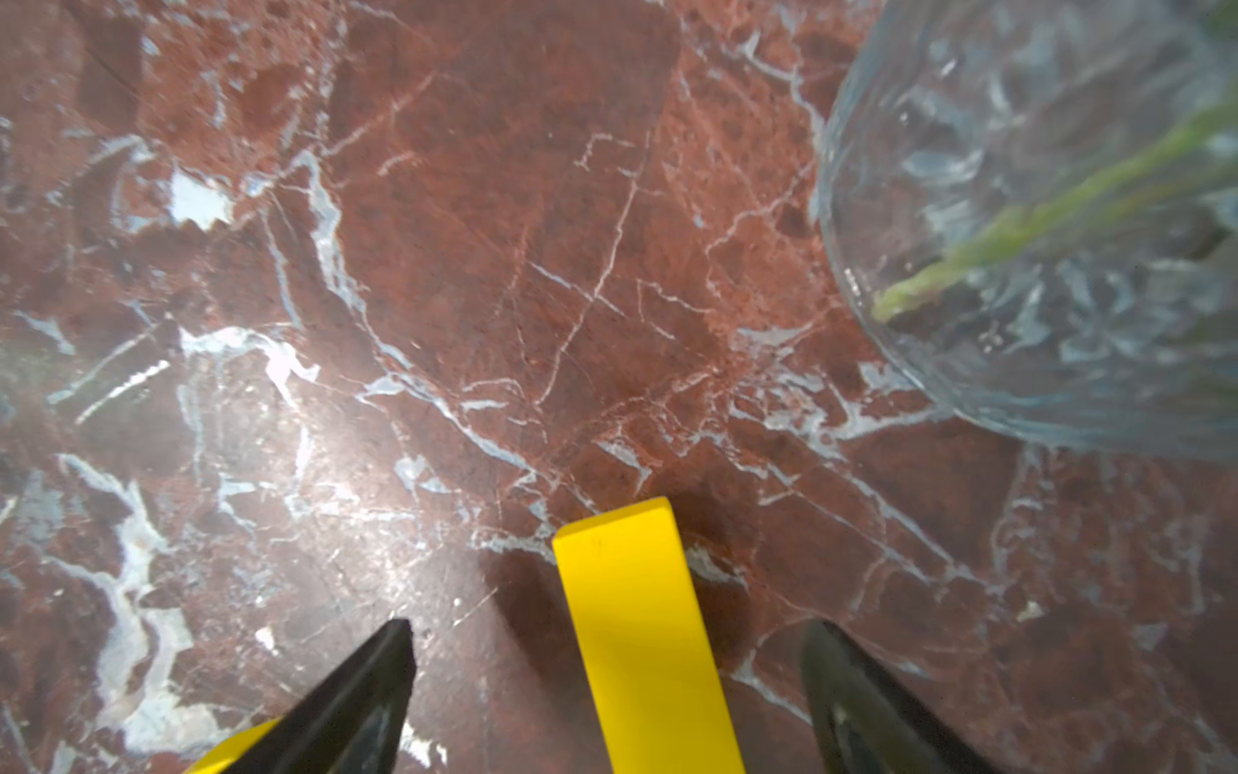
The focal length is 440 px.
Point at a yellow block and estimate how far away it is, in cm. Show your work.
Location: (650, 670)
Endpoints: (585, 667), (705, 634)
Size in pixels = √((705 - 585)² + (667 - 634)²) = 124 px
True size ≈ 3.0 cm
Distance from the camera = focal length · true size / size in pixels = 440 · 3.0 / 124 = 10.6 cm
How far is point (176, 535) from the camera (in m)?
0.124
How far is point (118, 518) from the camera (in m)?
0.125
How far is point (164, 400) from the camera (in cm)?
12.6
